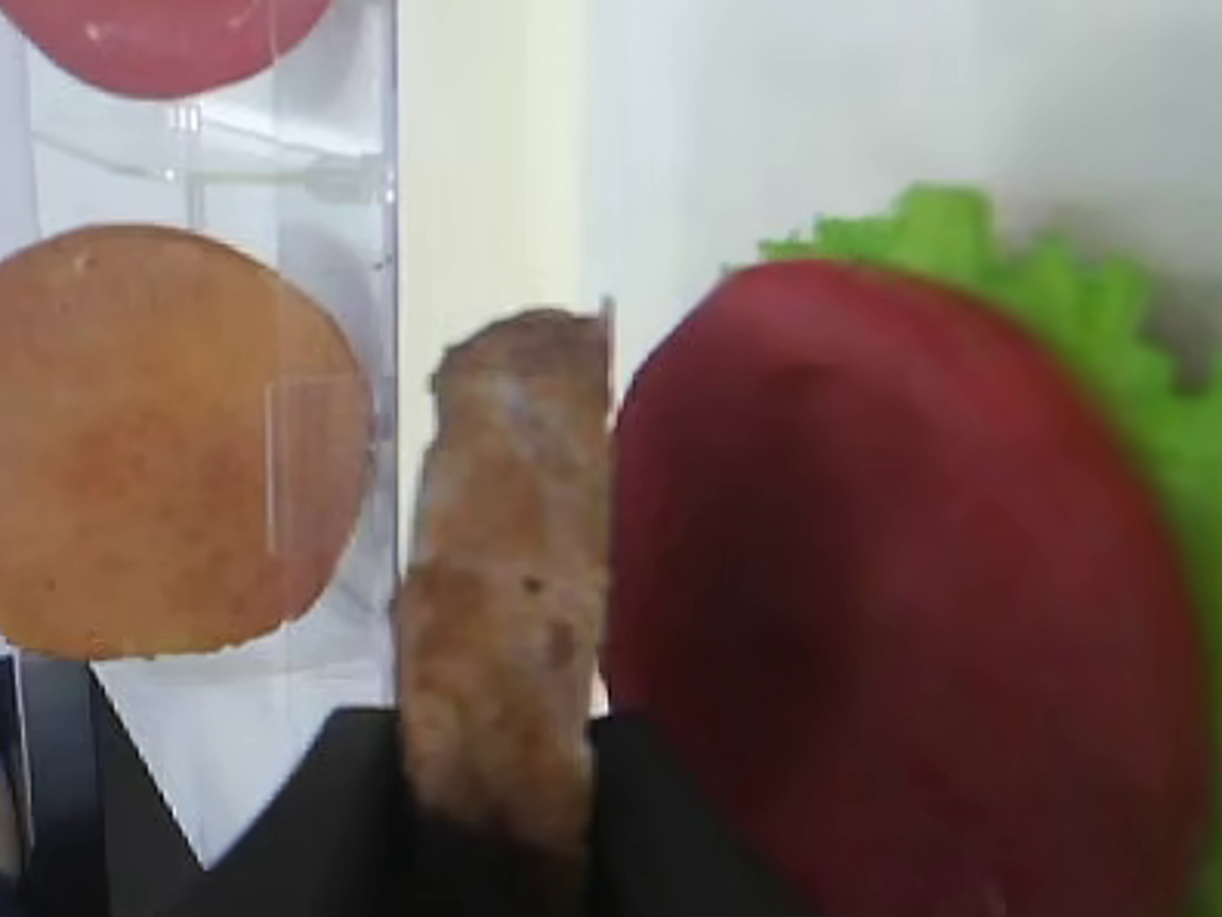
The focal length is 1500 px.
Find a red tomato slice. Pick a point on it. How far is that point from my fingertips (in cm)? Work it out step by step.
Where the fingertips would meet: pixel (502, 787), depth: about 12.2 cm
Red tomato slice: pixel (908, 625), depth: about 13.8 cm
Forward = object depth - fingertip depth = 13.8 - 12.2 = 1.6 cm
Right of the fingertips: about 3.7 cm
Down from the fingertips: about -1.2 cm
Straight-line distance = sqrt(forward^2 + right^2 + down^2) = sqrt(1.6^2 + 3.7^2 + (-1.2)^2) = 4.2 cm
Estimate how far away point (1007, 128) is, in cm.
15.9
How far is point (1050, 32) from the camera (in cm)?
15.3
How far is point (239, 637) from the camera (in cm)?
33.0
